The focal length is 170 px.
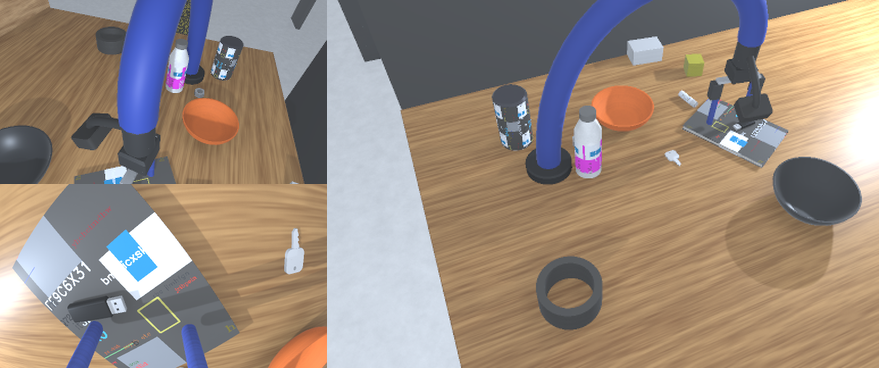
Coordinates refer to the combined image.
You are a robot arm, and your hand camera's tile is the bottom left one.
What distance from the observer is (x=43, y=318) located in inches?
5.62

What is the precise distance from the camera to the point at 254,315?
146mm

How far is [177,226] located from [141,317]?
76 mm

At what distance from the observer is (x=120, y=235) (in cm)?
10.6

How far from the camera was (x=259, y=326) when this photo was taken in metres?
0.152

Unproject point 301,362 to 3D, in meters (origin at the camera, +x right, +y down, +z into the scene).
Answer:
(0.223, 0.134, 0.179)

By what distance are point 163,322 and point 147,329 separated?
1.5 centimetres

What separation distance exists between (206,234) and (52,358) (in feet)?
0.761

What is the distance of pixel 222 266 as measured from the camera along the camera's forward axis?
0.126m

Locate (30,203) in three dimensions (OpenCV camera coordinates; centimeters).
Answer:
(-11.0, -6.3, 9.9)

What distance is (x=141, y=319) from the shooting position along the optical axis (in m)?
0.132

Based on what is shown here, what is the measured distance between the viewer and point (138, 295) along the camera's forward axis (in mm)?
123

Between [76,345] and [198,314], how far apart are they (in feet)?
0.442

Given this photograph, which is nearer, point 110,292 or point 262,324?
point 110,292

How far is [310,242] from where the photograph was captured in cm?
11.8
